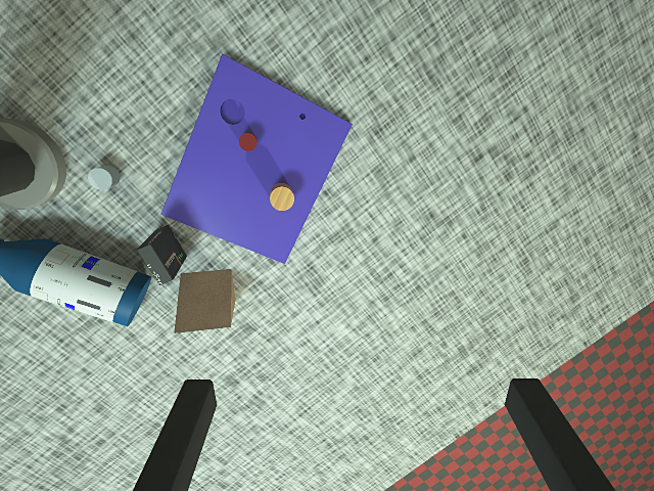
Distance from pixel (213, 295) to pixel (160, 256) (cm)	8.4
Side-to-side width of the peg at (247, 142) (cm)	1.9
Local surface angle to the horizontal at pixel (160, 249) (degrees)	89
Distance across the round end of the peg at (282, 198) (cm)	2.7
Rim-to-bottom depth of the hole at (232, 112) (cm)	0.5
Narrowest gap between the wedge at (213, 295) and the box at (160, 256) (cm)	1.7
